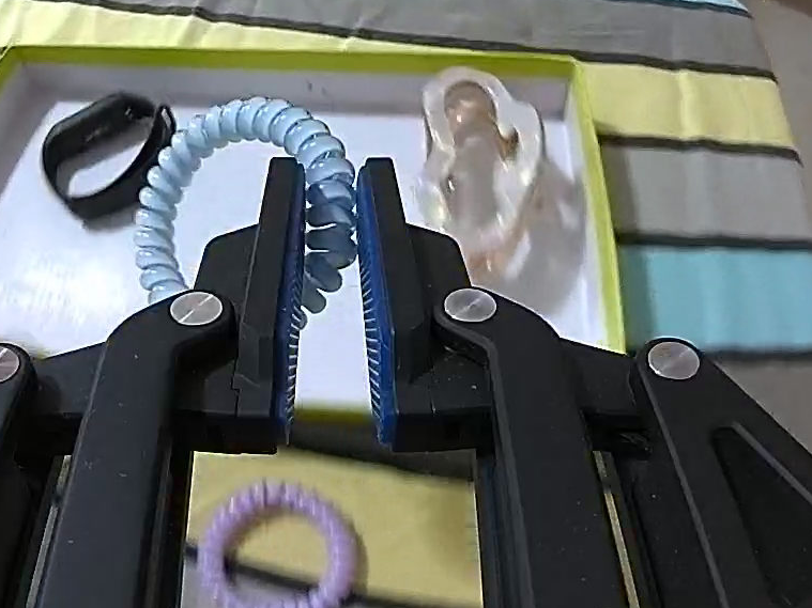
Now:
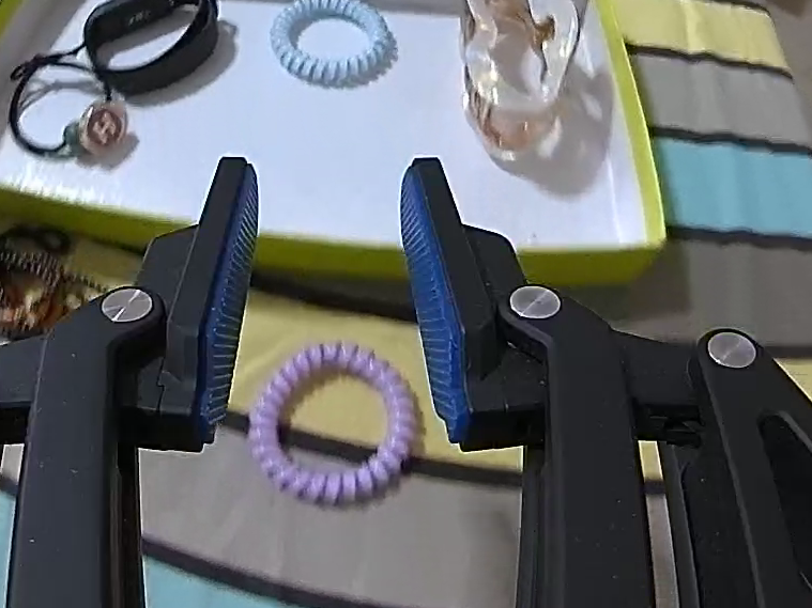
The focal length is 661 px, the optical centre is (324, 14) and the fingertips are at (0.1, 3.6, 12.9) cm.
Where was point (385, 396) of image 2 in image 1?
[327, 534]
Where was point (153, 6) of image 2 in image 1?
[112, 120]
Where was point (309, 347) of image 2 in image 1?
[254, 485]
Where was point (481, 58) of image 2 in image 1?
[431, 190]
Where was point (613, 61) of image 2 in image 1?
[587, 166]
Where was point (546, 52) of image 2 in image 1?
[509, 173]
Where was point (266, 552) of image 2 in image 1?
out of view
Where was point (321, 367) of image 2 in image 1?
[265, 504]
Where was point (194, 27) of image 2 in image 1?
[149, 145]
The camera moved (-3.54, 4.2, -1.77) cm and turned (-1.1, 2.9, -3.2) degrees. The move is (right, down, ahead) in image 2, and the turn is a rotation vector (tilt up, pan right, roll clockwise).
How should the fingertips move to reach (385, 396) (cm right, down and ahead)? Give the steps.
Same point in image 1: (327, 534)
Lens distortion: too large to triangulate
Depth ≈ 18.2 cm
Right of the camera ≈ 1.9 cm
Down from the camera ≈ 12.0 cm
Offset = (right, down, depth) − fingertips = (1.9, 12.0, 18.2) − (0.1, 3.6, 12.9) = (1.8, 8.4, 5.3) cm
Would closing now pinch that exact spot? no
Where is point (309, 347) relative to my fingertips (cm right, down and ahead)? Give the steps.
Same point in image 1: (254, 485)
Lens distortion: too large to triangulate
Depth ≈ 19.5 cm
Right of the camera ≈ -0.5 cm
Down from the camera ≈ 10.8 cm
Offset = (right, down, depth) − fingertips = (-0.5, 10.8, 19.5) − (0.1, 3.6, 12.9) = (-0.6, 7.2, 6.6) cm
Would closing now pinch that exact spot? no
